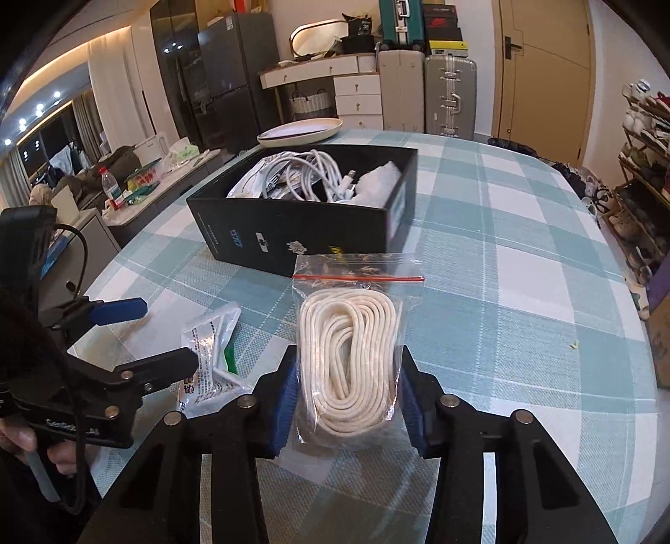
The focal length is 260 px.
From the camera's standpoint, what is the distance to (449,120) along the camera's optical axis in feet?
4.410

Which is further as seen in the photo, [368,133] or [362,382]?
[368,133]

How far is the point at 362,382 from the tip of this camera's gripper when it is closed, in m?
0.025

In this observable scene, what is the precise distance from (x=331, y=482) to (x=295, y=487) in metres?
0.020

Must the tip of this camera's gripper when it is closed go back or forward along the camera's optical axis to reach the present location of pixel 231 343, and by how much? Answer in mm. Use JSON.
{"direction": "forward", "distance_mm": 41}

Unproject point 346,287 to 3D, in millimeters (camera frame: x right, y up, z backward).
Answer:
(-1, 1, -149)

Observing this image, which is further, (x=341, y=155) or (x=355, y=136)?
(x=355, y=136)

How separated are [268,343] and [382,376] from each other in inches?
3.67

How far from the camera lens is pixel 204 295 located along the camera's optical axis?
8.11 inches

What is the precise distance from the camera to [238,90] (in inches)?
61.41

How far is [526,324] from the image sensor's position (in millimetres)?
155

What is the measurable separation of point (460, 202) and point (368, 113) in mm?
1728

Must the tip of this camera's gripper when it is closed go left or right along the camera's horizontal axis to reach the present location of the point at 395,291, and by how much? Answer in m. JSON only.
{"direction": "right", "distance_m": 0.025}

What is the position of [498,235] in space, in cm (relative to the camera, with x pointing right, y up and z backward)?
(15.2, 5.5, -22.4)

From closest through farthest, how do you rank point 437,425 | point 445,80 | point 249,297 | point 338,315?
point 437,425 → point 338,315 → point 249,297 → point 445,80

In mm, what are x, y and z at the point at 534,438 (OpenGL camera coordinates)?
(56, -45, -52)

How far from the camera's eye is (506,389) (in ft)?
0.419

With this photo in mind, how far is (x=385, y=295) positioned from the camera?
0.132 m

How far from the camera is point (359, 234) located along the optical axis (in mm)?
148

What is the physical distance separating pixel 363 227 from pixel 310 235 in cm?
3.9

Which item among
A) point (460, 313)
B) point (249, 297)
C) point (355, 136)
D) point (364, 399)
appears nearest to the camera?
point (364, 399)

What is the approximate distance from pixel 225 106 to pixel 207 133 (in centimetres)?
54.9

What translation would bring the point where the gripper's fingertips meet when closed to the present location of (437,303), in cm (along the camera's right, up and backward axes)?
(6.3, 2.7, -4.8)

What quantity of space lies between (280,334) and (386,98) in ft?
6.092

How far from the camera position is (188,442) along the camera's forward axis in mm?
58

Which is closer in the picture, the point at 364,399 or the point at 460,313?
the point at 364,399

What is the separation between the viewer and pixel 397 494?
98 mm
